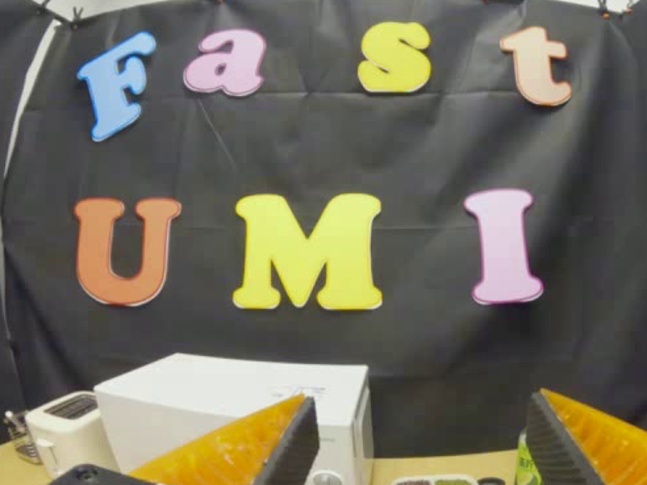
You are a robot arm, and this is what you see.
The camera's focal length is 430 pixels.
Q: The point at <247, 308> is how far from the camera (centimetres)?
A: 99.8 centimetres
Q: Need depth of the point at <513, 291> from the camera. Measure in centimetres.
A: 89.8 centimetres
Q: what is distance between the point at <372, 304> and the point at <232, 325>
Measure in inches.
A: 13.6 inches
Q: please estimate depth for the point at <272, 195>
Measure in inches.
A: 40.1 inches
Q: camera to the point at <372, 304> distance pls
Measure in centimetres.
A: 95.3 centimetres
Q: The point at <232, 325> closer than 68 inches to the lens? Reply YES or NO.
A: YES
